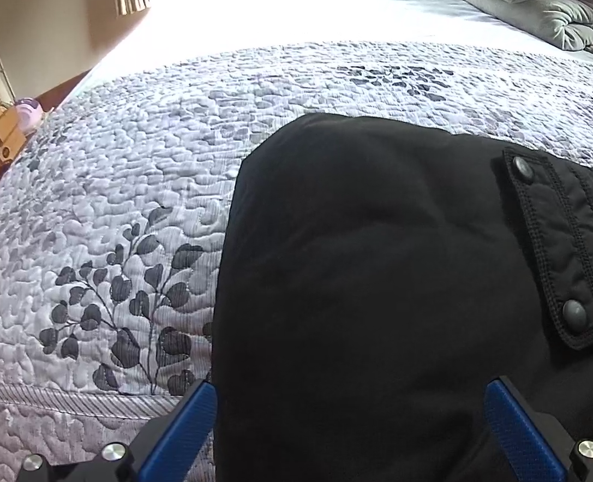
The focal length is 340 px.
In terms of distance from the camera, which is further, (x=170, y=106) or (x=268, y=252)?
(x=170, y=106)

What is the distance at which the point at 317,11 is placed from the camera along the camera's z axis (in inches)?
30.60

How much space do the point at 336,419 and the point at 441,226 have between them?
0.083 m

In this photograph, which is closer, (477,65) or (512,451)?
(512,451)

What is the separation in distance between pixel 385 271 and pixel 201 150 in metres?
0.286

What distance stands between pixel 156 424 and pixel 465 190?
5.64 inches

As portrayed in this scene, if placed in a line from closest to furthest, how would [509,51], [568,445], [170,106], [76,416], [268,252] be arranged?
[568,445] → [268,252] → [76,416] → [170,106] → [509,51]

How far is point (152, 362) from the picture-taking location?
0.664 ft

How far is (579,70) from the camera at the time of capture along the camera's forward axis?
505 millimetres

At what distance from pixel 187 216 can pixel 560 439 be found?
0.287 meters

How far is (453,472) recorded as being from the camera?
0.296 ft

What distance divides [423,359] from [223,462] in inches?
3.50

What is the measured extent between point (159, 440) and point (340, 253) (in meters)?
0.087

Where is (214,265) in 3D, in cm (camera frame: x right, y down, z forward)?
(-6.1, 1.7, 24.2)

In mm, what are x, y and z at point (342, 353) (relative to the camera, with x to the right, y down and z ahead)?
(16, 39, 111)

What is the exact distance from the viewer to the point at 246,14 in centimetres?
81.8

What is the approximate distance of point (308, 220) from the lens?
13.2cm

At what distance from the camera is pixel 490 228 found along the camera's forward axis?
0.403 ft

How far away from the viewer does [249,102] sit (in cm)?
41.6

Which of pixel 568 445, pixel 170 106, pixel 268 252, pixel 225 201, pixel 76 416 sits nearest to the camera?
pixel 568 445

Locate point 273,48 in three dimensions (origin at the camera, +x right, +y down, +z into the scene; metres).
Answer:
(-0.059, -0.382, 0.585)

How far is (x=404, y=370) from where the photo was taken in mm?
109

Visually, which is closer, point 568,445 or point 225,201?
point 568,445
